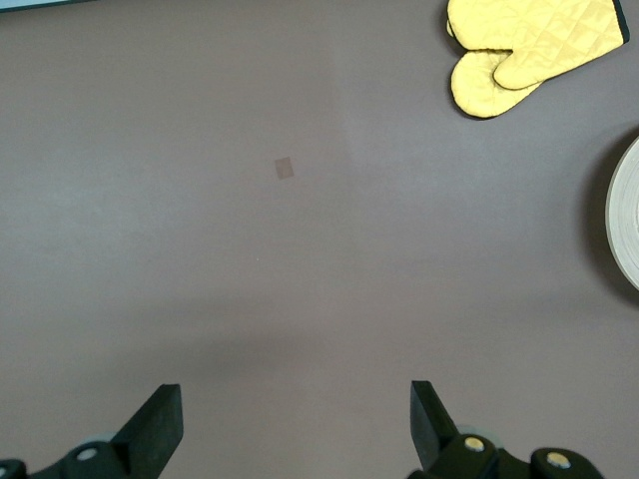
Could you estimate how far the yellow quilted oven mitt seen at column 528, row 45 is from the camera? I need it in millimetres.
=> 537mm, roughly.
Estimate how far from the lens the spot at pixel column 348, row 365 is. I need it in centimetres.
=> About 60cm.
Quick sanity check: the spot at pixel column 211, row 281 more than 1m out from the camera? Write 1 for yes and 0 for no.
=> 0
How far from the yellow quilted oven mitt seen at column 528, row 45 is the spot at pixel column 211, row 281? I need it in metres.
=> Close to 0.57m.
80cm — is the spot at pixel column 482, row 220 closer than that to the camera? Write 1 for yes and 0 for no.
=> 1
